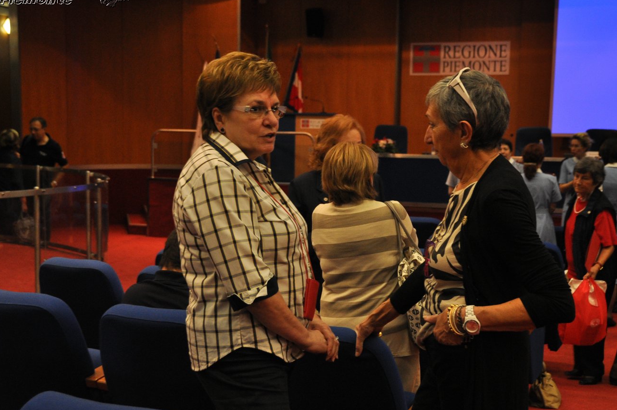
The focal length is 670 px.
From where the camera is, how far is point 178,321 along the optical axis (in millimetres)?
1980

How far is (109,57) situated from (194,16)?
1.56 m

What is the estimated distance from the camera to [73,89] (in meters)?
10.8

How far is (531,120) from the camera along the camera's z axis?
34.1 feet

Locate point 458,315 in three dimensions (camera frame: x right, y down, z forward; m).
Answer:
(0.37, 0.27, 1.62)

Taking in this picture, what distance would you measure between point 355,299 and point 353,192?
16.2 inches

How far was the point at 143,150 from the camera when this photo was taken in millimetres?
11250

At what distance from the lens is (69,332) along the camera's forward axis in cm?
223

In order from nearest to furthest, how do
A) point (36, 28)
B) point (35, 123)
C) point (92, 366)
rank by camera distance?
point (92, 366) → point (35, 123) → point (36, 28)

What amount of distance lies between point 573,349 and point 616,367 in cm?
27

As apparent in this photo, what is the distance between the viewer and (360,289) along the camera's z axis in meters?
2.57

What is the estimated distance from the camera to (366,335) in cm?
189

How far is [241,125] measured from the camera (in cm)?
164

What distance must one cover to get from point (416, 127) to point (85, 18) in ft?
18.4

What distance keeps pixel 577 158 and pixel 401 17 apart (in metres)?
4.98

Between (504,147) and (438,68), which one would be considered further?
(438,68)

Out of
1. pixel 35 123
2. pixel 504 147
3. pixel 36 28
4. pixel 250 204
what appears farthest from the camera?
pixel 36 28

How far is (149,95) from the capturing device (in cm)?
1123

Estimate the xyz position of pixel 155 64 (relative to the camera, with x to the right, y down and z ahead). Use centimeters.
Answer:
(-255, -235, 1118)

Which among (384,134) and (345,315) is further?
(384,134)

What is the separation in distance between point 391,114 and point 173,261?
897cm

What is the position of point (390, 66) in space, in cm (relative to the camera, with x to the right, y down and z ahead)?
(135, -226, 1096)

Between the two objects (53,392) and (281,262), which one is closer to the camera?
(53,392)
